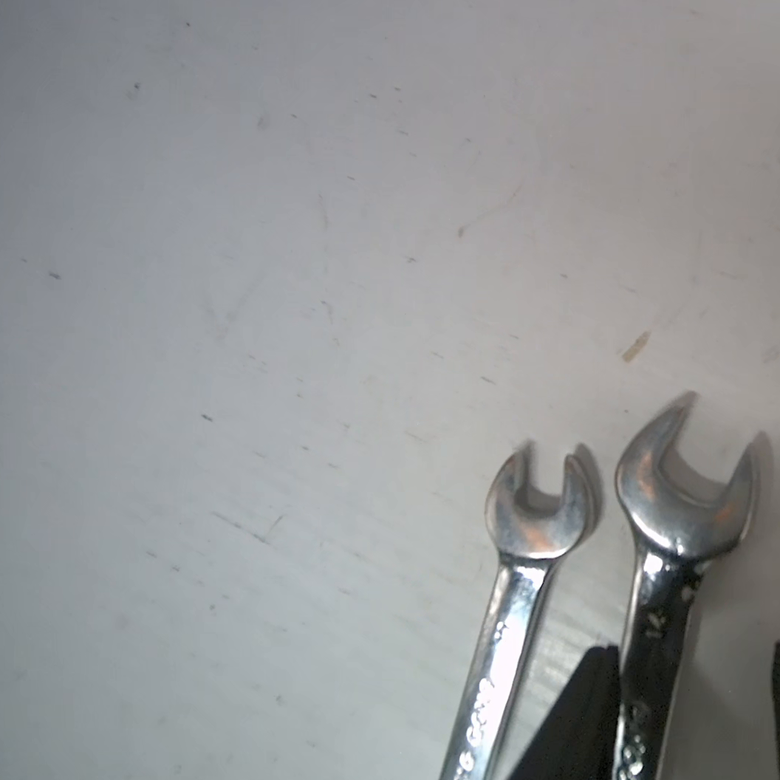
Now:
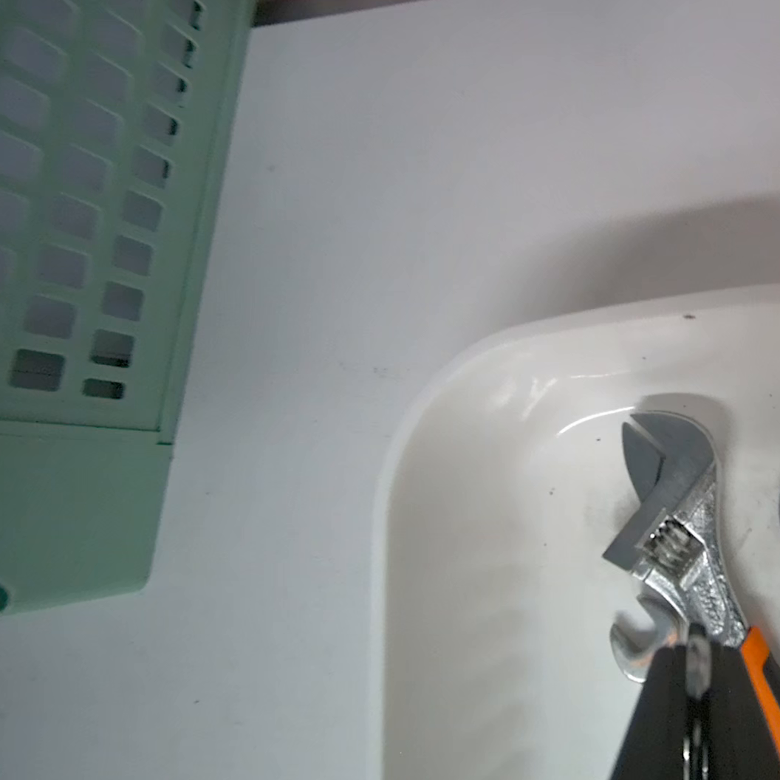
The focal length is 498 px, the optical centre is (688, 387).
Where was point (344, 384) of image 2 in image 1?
out of view
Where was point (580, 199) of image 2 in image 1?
out of view
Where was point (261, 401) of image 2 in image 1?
out of view
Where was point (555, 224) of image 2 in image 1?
out of view
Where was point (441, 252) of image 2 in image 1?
out of view
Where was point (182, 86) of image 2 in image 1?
out of view
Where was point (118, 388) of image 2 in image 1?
out of view
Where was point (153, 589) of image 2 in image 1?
out of view
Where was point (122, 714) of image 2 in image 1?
out of view
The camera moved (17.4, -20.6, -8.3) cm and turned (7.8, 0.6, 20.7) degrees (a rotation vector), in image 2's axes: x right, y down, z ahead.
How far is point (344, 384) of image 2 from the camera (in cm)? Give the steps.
Same point in image 1: out of view, so can't triangulate
Depth by eye: about 22.6 cm
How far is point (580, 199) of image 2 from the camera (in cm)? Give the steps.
Same point in image 1: out of view, so can't triangulate
Depth by eye: about 22.2 cm
